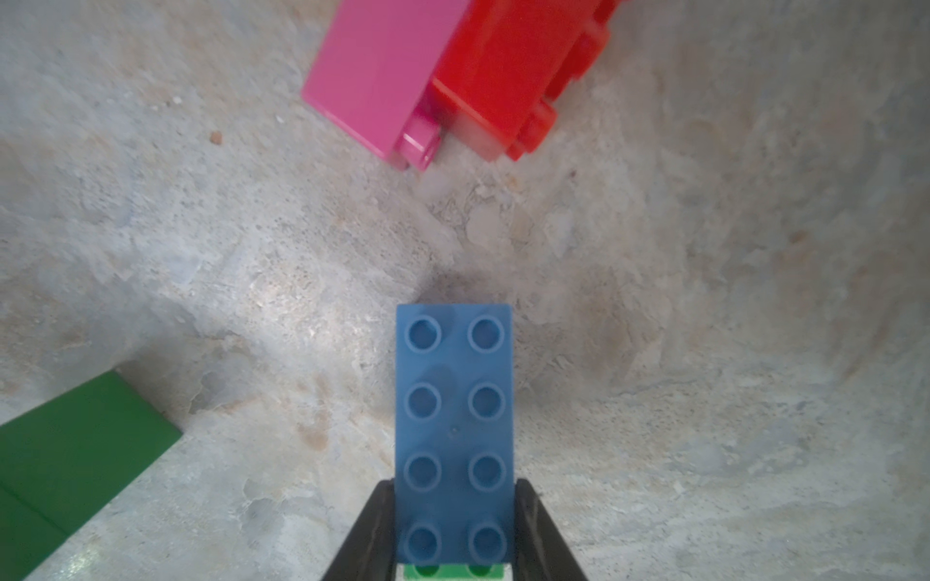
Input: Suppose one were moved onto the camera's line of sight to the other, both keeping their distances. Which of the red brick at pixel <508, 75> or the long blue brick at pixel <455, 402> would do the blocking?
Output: the red brick
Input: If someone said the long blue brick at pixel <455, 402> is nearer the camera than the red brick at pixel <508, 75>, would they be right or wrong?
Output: wrong
